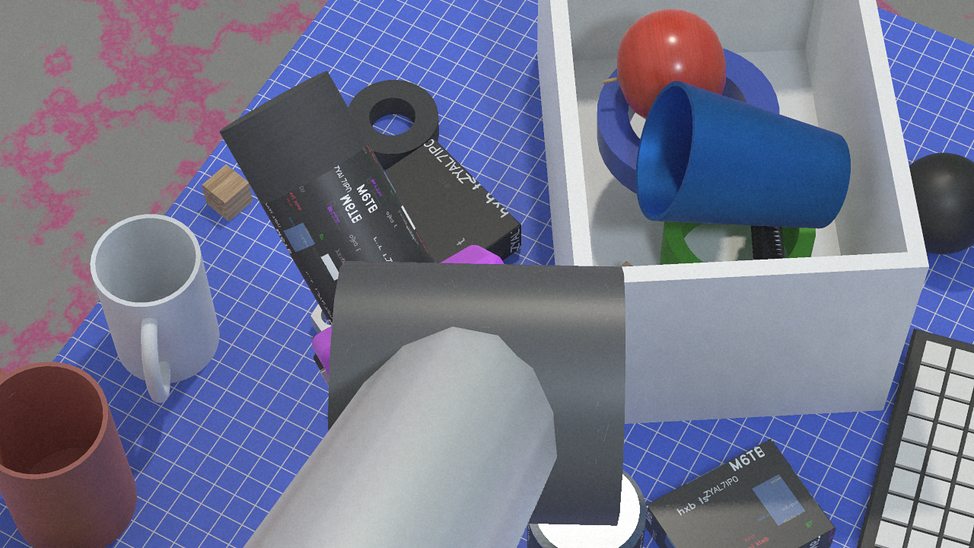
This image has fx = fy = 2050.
### Guess how far the point at x=914, y=385 is from the lens.
(A) 0.7 metres
(B) 0.2 metres
(C) 0.4 metres
(D) 1.3 metres
(D) 1.3 metres

### how far away is the block at x=227, y=192 from the camera in this shot
(A) 3.6 metres
(B) 2.2 metres
(C) 1.4 metres
(D) 0.8 metres
(C) 1.4 metres

### From where this photo was taken, how far away is the cup at x=736, y=164?
(A) 0.7 metres
(B) 1.2 metres
(C) 0.4 metres
(D) 0.2 metres
(B) 1.2 metres

### Say the depth of the ball at x=944, y=201.
(A) 2.8 metres
(B) 1.3 metres
(C) 0.6 metres
(B) 1.3 metres

### Tell me if the point at x=34, y=394 is beyond 0.7 metres from the camera.
(A) No
(B) Yes
(B) Yes

### Estimate how far the ball at x=944, y=201 lies from the cup at x=736, y=164 in the physical scene. Round it.
0.2 metres

### I need to know if the point at x=823, y=479 is closer than 3 metres to the camera.
(A) Yes
(B) No
(A) Yes

